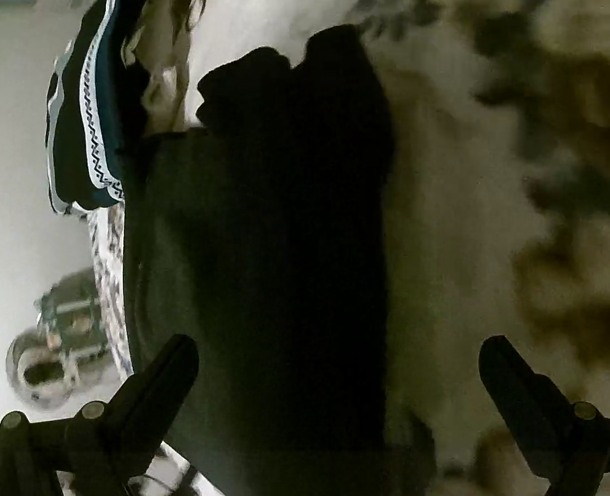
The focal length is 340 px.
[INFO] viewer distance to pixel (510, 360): 77 millimeters
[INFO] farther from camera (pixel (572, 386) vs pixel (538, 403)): Pixel (572, 386)
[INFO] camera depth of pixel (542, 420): 56 millimeters
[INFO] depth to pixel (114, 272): 436 millimeters
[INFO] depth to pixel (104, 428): 59 millimeters
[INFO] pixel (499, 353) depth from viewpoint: 80 millimeters
